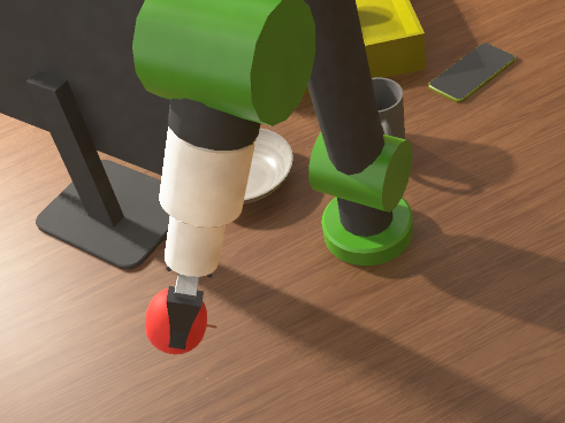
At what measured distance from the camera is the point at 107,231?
1.279m

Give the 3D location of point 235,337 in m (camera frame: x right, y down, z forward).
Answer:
(-0.063, 0.169, 1.122)

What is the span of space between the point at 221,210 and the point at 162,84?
121 mm

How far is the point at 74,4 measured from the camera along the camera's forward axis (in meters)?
0.971

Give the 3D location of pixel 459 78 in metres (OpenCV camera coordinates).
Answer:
(0.298, -0.223, 1.406)

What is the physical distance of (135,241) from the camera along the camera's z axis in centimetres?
125.6

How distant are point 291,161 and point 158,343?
54.8 centimetres

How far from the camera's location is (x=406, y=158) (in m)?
1.106

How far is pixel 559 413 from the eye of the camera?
98.3 cm

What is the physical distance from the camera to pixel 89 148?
1.179 meters

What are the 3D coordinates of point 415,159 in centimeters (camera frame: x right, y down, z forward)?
(20.8, -8.2, 130.3)

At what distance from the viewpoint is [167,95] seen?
0.652m

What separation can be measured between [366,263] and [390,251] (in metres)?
0.038

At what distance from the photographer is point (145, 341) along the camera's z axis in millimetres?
1139

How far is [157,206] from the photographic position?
4.269 ft
